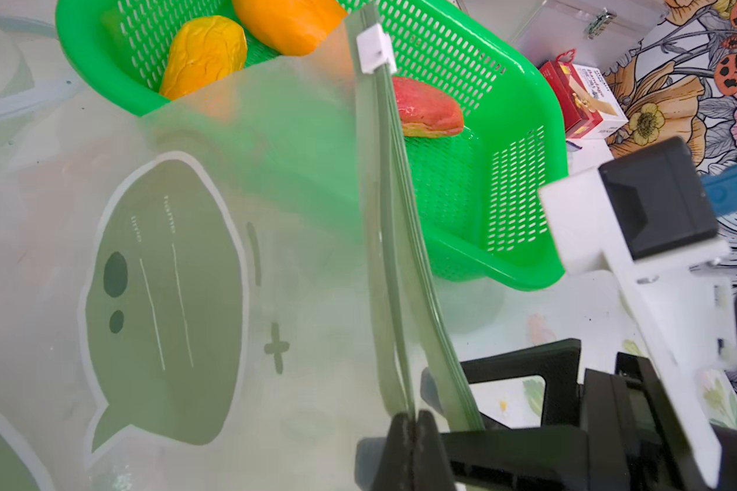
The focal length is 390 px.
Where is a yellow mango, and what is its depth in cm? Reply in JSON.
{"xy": [205, 57], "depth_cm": 29.9}
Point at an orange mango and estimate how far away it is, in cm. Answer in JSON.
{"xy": [287, 4], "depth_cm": 34.9}
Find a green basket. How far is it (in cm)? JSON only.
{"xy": [506, 279], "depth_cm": 28.8}
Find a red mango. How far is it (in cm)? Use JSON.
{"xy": [429, 108], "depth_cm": 40.3}
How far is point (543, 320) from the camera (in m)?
0.422
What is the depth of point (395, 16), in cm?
40.8
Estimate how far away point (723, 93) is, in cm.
58.8
